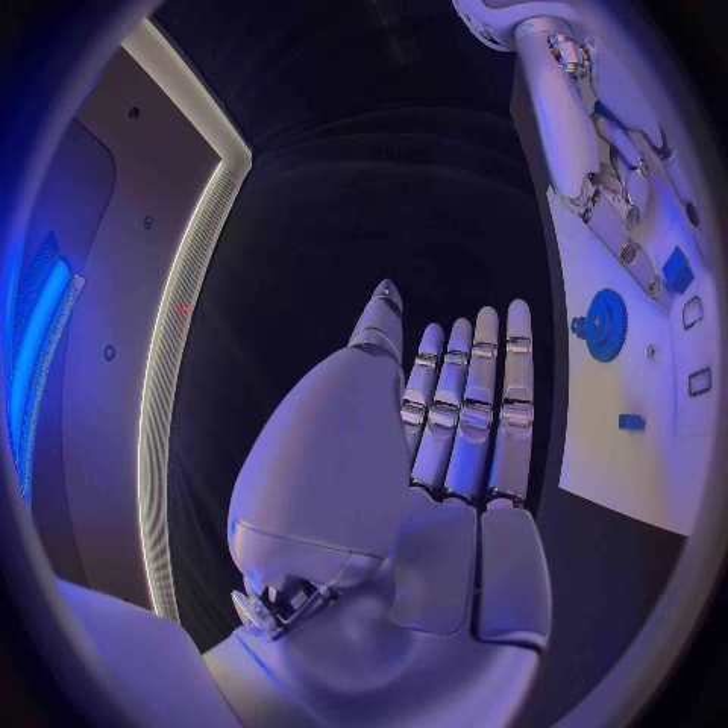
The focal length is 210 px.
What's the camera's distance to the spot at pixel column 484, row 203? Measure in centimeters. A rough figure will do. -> Approximately 59 cm.
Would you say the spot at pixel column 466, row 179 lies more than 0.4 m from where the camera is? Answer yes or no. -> Yes.
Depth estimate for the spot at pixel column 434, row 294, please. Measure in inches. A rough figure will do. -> Estimated at 23 in.
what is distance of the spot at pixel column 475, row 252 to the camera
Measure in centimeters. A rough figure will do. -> Roughly 57 cm from the viewpoint.
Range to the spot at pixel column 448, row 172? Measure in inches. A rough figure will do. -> Approximately 26 in.
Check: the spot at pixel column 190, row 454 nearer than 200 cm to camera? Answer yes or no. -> Yes.
